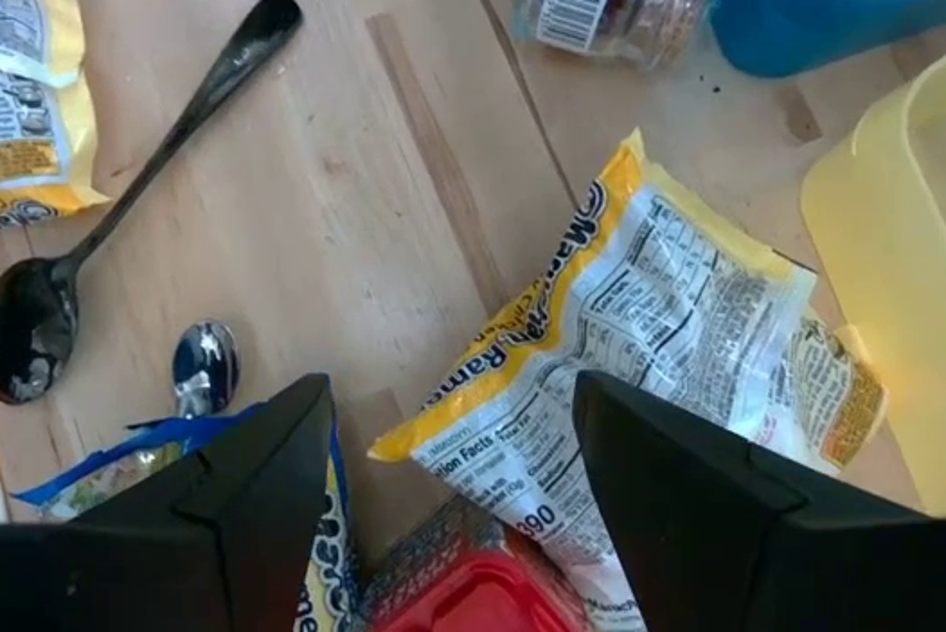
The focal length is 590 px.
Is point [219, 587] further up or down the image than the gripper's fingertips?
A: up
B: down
B
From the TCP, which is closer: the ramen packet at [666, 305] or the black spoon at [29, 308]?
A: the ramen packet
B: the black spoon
A
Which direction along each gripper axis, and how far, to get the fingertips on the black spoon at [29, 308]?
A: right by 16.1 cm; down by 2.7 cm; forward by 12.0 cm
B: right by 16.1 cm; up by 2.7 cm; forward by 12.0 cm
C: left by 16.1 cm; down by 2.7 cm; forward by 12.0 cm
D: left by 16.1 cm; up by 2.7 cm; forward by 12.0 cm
C
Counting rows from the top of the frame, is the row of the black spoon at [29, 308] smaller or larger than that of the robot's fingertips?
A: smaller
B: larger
A
